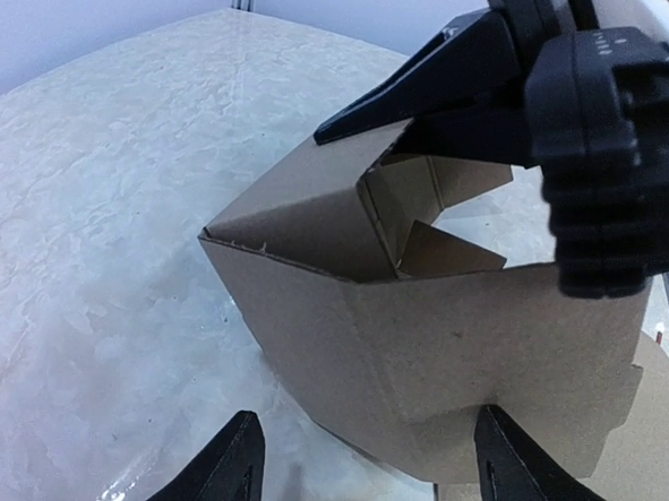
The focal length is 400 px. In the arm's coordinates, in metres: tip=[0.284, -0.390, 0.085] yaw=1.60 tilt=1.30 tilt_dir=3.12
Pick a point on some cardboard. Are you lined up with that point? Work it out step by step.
Cardboard: at (391, 336)
Going straight down, the gripper lands at: (334, 484)
Offset right in the picture ≈ 0.001 m
Offset up in the picture ≈ 0.015 m
Picture right, in the arm's axes = (cos(yaw), sin(yaw)) = (cos(1.60), sin(1.60)) = (-0.029, 1.000)
Picture up, in the arm's axes = (-sin(yaw), cos(yaw)) = (-1.000, -0.029)
Move = offset right · picture right + offset up · picture up = 0.001 · (-0.029, 1.000) + 0.015 · (-1.000, -0.029) = (-0.015, 0.001) m
New position = tip + move = (0.284, -0.390) + (-0.015, 0.001) = (0.269, -0.389) m
Length of the move = √((-0.015)² + 0.001²) = 0.015 m
Lined up (within 0.02 m)? 0.015 < 0.02, so yes
